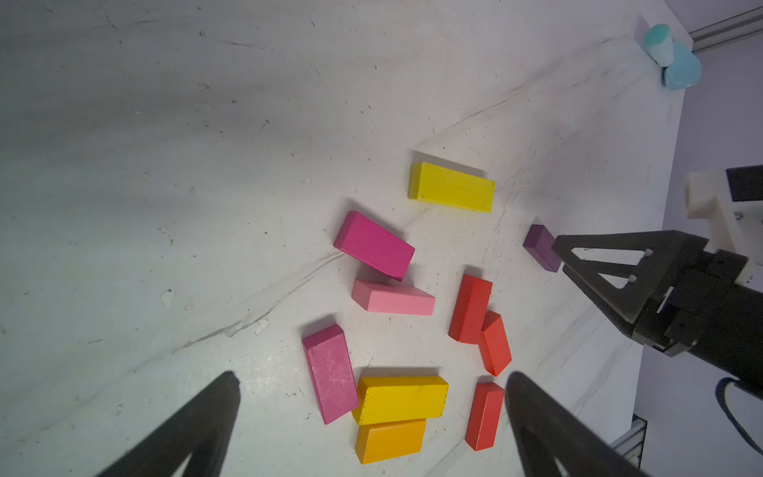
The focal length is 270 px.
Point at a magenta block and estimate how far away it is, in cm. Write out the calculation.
Position in the image: (324, 345)
Edges: (321, 330), (342, 414)
Size in the image = sqrt((342 - 321)^2 + (414 - 330)^2) = 87 px
Actual size: about 6.3 cm
Depth = focal length * actual size / size in the image = 270 * 6.3 / 87 = 19.6 cm
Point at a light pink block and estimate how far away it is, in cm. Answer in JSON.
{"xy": [382, 299], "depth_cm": 19.1}
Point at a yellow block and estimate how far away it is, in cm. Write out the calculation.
Position in the image: (441, 186)
Edges: (448, 205), (455, 171)
Size in the image = sqrt((455 - 448)^2 + (205 - 171)^2) = 35 px
Actual size: about 2.9 cm
Depth = focal length * actual size / size in the image = 270 * 2.9 / 35 = 22.4 cm
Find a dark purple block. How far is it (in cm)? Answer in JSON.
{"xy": [539, 241], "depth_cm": 30.5}
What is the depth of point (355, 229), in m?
0.191
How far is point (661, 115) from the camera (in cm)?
45.8
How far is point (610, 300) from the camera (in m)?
0.205
